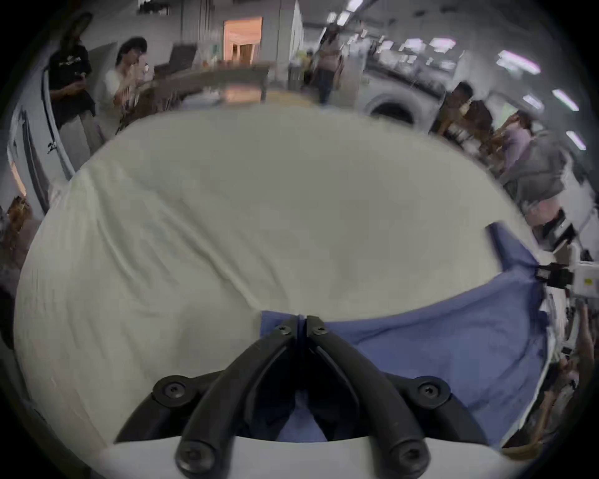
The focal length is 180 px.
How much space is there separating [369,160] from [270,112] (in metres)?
0.38

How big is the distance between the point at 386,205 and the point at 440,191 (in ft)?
0.67

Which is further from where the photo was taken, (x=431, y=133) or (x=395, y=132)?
(x=431, y=133)

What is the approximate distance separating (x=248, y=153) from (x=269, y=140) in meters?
0.07

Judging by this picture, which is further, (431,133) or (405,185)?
(431,133)

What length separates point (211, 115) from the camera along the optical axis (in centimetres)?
44.6

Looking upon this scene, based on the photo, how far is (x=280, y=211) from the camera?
20.8 centimetres

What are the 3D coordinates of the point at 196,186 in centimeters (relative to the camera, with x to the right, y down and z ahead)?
(-14.7, -7.7, 21.9)

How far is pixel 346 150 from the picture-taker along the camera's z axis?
0.33 m

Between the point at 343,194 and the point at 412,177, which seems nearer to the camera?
the point at 343,194

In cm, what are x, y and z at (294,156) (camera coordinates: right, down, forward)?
(-0.9, -14.7, 28.9)

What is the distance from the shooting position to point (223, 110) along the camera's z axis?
495 millimetres

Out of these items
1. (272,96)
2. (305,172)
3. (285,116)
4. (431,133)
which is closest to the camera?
(305,172)

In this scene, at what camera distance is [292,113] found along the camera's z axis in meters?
0.49

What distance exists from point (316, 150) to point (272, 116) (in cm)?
26.4

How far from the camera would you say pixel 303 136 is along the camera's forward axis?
1.162 ft

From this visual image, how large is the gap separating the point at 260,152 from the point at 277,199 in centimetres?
13.2

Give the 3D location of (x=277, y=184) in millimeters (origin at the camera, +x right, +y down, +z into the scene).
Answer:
(-31, -77, 236)

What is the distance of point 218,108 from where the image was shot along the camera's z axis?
51.6 cm

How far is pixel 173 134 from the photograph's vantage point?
0.35 meters

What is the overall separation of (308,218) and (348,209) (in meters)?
0.06

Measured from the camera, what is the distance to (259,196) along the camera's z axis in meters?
0.22

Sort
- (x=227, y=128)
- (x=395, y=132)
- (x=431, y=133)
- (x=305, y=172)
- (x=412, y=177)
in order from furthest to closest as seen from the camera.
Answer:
(x=431, y=133)
(x=395, y=132)
(x=227, y=128)
(x=412, y=177)
(x=305, y=172)
